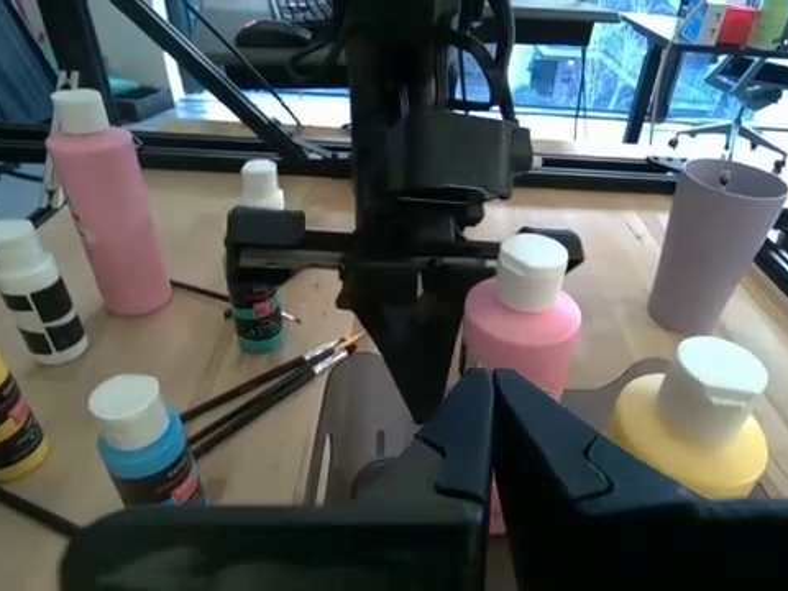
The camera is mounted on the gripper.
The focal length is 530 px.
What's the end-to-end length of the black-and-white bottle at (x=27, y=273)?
~10.2 centimetres

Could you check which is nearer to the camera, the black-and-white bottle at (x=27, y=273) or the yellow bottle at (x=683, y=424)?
The yellow bottle

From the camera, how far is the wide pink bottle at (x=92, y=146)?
~34.2 centimetres

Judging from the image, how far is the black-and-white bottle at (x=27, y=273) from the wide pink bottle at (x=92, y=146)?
~9.0 centimetres

